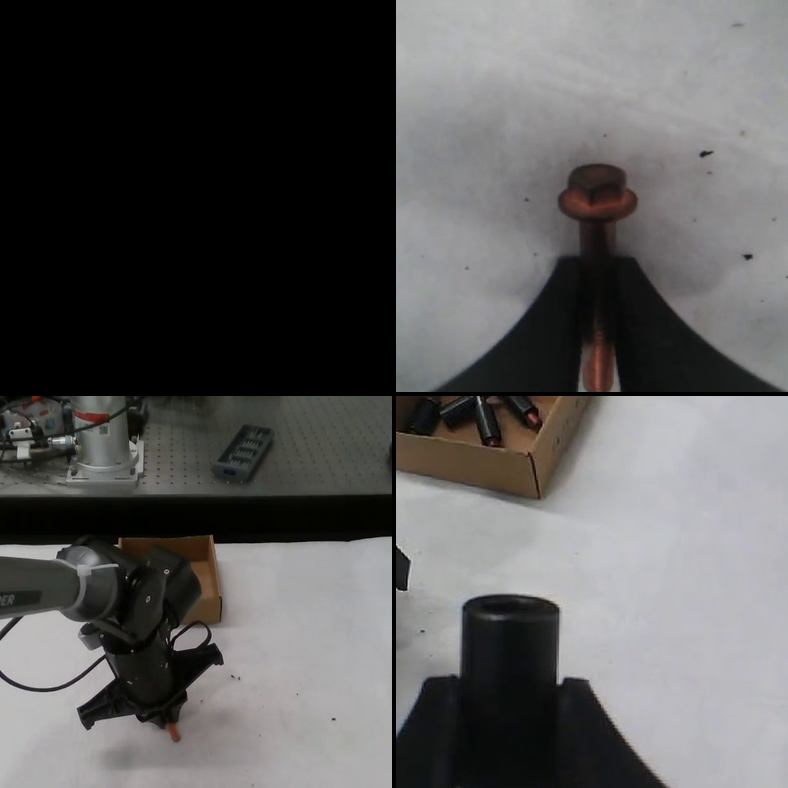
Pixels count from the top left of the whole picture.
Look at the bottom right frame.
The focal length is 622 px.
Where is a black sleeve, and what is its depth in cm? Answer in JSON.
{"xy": [509, 636], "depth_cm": 10.5}
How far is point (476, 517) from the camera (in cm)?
50.2
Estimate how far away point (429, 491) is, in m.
0.527
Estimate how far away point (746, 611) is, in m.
0.416
